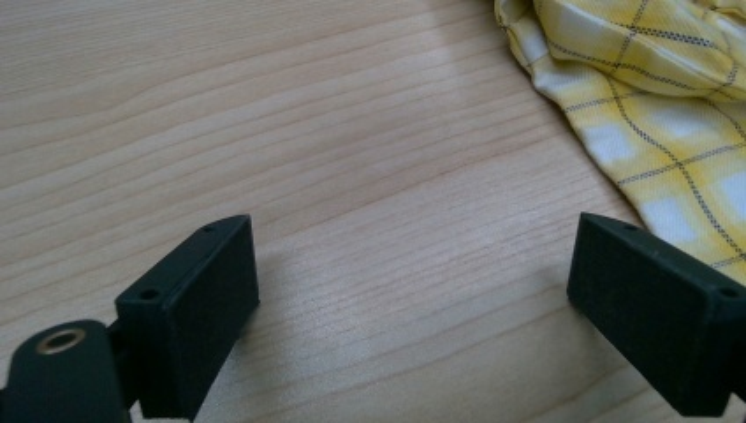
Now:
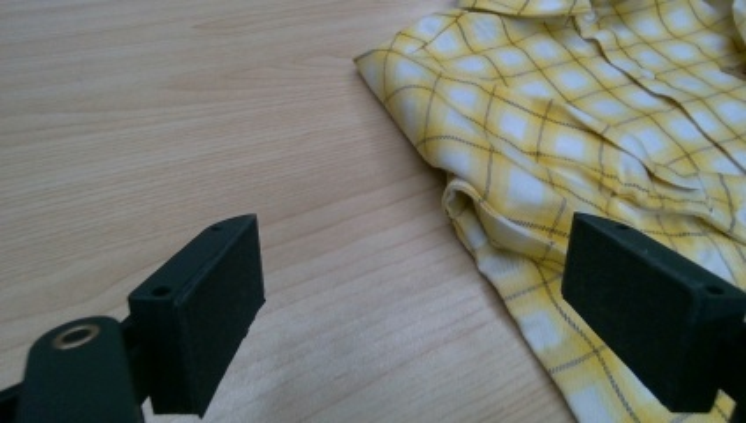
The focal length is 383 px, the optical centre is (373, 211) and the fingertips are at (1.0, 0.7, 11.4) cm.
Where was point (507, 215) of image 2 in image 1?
[575, 7]
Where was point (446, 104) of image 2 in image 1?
out of view
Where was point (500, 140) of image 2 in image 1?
out of view
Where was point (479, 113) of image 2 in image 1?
out of view
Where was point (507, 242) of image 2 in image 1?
[572, 42]
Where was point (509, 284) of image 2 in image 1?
[572, 95]
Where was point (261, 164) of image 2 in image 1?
out of view
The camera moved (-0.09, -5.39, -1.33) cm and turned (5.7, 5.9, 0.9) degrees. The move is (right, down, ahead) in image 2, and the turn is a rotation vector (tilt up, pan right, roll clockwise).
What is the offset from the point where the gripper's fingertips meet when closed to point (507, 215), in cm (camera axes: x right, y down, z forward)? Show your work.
Match in image 1: (575, 7)
Lens distortion: small
With the camera's turn undone = (575, 7) rotated by (-5.7, -5.9, -0.9) degrees = (517, 59)
Disparity in y = 59 − 215 = -156 px
Pixels from centre = 59 − 211 = -152 px
Depth = (focal length × move down − pixels from centre × move ahead) ÷ disparity = (383 × (-5.39) − (-152) × (-1.33)) ÷ (-156) = (-2064.37 − 202.16) ÷ (-156) = -2266.53 ÷ (-156) = 14.5 cm
Right of the camera = (x − centre x) × depth ÷ focal length = (507 − 373) × 14.5 ÷ 383 = 5.1 cm
Down from the camera = (y − centre y) × depth ÷ focal length = (215 − 211) × 14.5 ÷ 383 = 0.2 cm
Offset = (right, down, depth) − fingertips = (5.1, 0.2, 14.5) − (1.0, 0.7, 11.4) = (4.1, -0.5, 3.1) cm
Would the fingertips close on that exact spot? no
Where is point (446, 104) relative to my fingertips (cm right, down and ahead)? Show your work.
Match in image 1: out of view, so can't triangulate
Estimated depth ≈ 17.1 cm
Right of the camera = (x − centre x) × depth ÷ focal length = (446 − 373) × 17.1 ÷ 383 = 3.3 cm
Down from the camera = (y − centre y) × depth ÷ focal length = (104 − 211) × 17.1 ÷ 383 = -4.8 cm
Offset = (right, down, depth) − fingertips = (3.3, -4.8, 17.1) − (1.0, 0.7, 11.4) = (2.3, -5.5, 5.7) cm
Would the fingertips close on that exact spot? no
